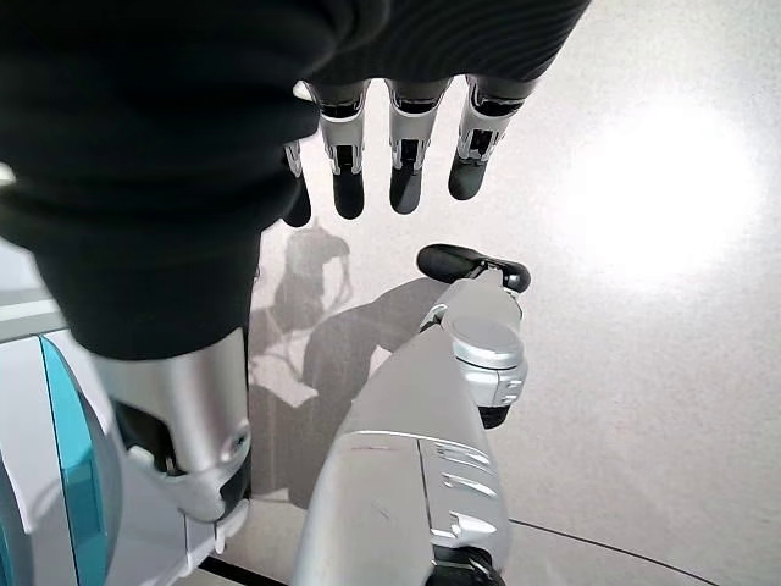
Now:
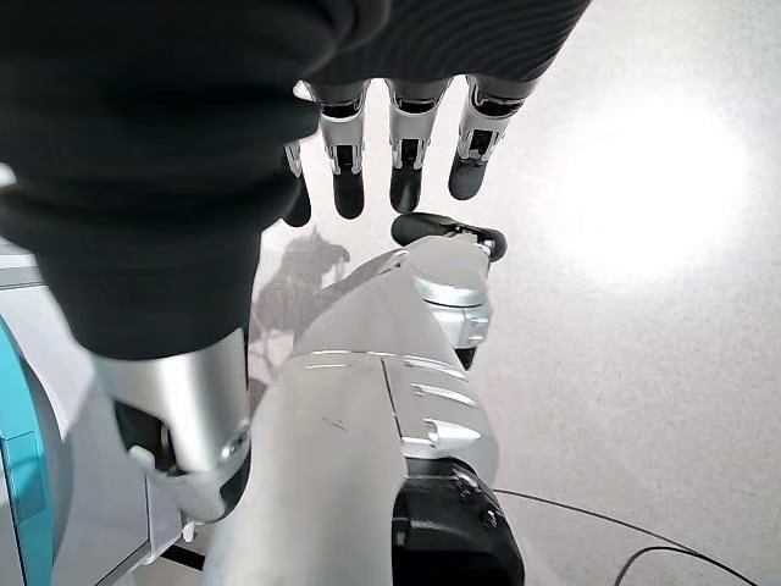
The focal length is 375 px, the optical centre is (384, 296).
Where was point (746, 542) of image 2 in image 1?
[758, 566]
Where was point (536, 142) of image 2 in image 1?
[559, 181]
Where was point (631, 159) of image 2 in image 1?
[652, 200]
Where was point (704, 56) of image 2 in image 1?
[725, 105]
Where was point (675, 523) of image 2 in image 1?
[690, 546]
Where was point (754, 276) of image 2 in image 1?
[771, 315]
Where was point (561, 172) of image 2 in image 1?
[584, 211]
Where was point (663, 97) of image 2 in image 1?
[684, 142]
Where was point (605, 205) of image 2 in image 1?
[627, 243]
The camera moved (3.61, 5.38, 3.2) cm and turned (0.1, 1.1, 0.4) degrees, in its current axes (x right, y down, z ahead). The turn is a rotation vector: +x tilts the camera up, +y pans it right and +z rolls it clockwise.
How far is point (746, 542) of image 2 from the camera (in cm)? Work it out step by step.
Match in image 1: (758, 566)
Lens distortion: too large to triangulate
Estimated depth ≈ 60.0 cm
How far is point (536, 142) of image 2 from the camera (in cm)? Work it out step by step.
Match in image 1: (559, 181)
Lens distortion: small
With the camera's turn undone = (559, 181) rotated by (-0.1, -1.1, -0.4) degrees = (549, 182)
Parallax in y = 182 - 142 = 40 px
Pixels from centre = 182 - 296 = -114 px
Depth = (focal length * move down - pixels from centre * move ahead) / parallax = (375 * 5.38 - (-114) * 3.2) / 40 = (2017.5 - (-364.8)) / 40 = 2382.3 / 40 = 59.6 cm
